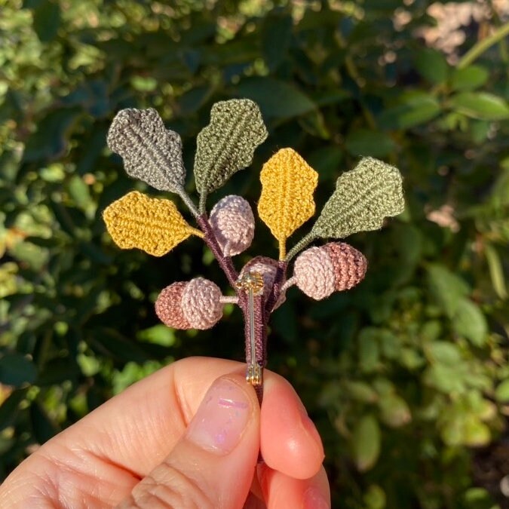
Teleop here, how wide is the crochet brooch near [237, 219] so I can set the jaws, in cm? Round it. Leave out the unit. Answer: 6
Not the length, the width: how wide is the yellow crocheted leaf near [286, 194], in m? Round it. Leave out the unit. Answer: 0.01
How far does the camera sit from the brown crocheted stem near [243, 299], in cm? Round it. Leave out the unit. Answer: 20
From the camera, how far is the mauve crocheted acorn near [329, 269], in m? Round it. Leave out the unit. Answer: 0.19
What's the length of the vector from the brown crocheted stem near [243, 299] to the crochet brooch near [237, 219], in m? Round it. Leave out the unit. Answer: 0.02
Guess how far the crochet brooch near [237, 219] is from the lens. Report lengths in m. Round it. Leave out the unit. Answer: 0.20
